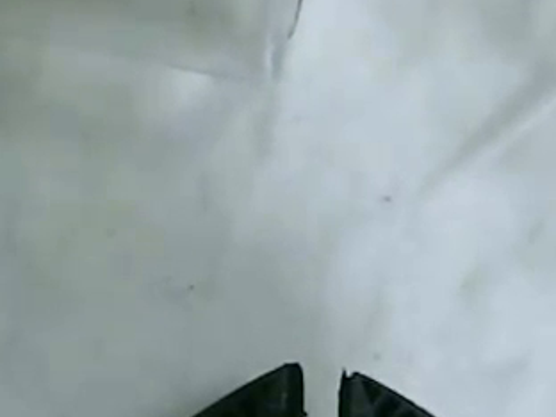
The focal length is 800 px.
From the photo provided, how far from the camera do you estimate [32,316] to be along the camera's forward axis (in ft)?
0.467

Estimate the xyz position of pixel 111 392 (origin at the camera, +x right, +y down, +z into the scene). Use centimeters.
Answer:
(-2.9, 3.2, 14.1)

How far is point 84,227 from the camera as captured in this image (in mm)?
142

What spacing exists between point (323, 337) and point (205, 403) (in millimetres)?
24

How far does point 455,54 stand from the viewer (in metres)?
0.139

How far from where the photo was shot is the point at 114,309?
14.1 centimetres

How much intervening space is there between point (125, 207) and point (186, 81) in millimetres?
24

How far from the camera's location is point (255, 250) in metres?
0.140

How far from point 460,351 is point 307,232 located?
3.4 centimetres

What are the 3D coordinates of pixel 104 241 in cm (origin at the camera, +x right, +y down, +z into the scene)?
(-3.0, 0.6, 14.2)

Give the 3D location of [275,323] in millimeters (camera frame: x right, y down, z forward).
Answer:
(-1, 20, 139)

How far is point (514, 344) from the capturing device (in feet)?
0.447

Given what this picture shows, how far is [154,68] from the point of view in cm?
14.3

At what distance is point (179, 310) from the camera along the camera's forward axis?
0.141 m

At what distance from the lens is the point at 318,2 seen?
5.55 inches

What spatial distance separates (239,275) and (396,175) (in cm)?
3.2

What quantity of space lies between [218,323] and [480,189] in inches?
2.01
